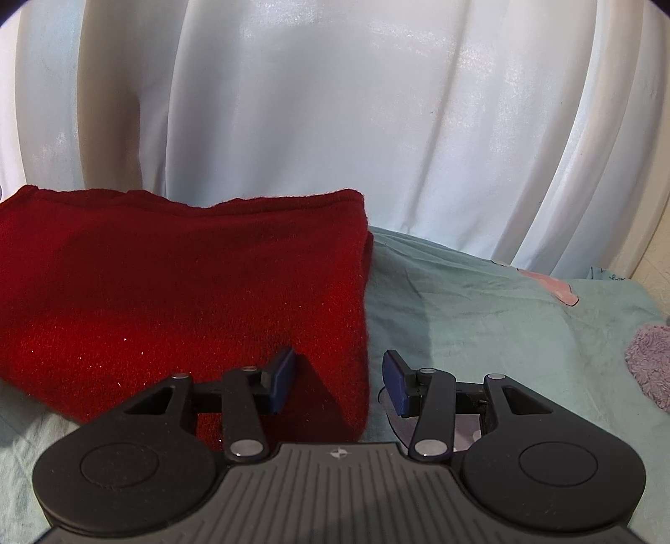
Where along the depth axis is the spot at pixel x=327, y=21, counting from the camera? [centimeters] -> Its depth is about 25.6 centimeters.
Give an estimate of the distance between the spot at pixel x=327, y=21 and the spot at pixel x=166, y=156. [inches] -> ~10.7 inches
